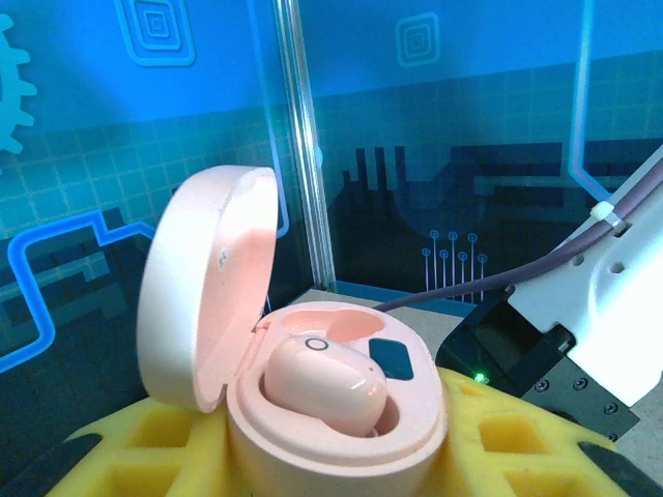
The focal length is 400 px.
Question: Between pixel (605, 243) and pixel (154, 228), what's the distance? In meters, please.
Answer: About 0.593m.

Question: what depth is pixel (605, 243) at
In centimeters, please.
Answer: Close to 18.4cm.

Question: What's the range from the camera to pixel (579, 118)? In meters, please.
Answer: About 0.580m.

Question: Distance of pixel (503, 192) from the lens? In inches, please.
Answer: Somewhere near 26.6in.

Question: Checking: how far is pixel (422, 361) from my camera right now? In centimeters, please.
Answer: Around 8.4cm.

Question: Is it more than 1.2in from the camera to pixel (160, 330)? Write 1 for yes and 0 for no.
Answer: 1

